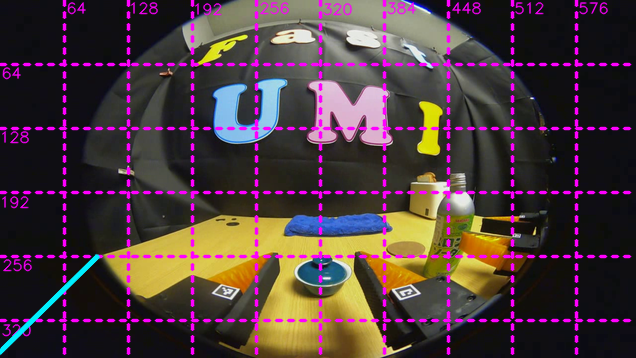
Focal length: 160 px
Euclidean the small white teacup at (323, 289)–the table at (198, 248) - 33 cm
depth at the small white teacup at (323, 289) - 15 cm
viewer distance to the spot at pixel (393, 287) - 7 cm
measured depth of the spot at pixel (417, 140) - 61 cm
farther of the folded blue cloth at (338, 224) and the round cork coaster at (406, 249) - The folded blue cloth
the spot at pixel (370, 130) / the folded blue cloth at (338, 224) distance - 44 cm
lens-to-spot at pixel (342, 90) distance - 56 cm
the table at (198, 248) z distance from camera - 29 cm
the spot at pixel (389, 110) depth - 58 cm
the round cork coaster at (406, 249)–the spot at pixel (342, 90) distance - 67 cm
